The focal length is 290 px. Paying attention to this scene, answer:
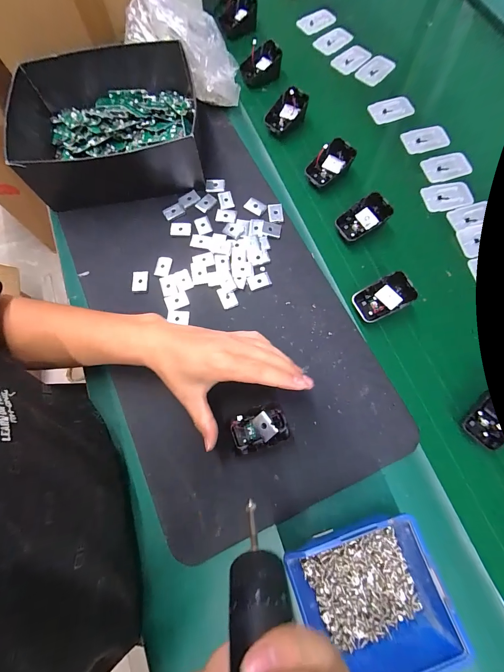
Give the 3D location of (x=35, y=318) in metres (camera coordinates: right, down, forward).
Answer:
(-0.222, -0.018, 0.302)

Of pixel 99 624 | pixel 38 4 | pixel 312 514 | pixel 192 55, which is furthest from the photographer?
pixel 38 4

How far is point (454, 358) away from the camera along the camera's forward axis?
374mm

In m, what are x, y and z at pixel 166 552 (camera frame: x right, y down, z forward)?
(-0.092, 0.231, 0.314)

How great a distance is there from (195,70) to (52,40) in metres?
0.29

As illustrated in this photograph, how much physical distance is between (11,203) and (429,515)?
139.6cm

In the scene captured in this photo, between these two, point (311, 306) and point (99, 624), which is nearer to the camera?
point (99, 624)

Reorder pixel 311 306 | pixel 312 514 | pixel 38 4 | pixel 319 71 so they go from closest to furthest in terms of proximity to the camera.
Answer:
pixel 312 514 → pixel 311 306 → pixel 38 4 → pixel 319 71

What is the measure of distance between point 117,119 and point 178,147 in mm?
155

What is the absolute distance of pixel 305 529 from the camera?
31.4 cm

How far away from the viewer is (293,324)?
377 millimetres

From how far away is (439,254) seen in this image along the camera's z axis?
0.41 meters

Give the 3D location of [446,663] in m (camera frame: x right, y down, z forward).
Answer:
(0.155, 0.261, 0.235)

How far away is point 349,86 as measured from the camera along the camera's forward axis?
625mm

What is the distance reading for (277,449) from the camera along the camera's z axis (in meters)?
0.34

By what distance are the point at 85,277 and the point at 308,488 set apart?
39.7 cm

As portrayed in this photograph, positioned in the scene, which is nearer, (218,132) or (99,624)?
(99,624)

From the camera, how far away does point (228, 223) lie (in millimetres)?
416

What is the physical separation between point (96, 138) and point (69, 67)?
0.376ft

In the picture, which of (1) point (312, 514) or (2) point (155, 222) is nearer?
(1) point (312, 514)

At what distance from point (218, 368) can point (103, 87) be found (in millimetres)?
509

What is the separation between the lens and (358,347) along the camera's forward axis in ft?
1.19

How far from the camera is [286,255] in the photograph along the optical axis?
40.6cm
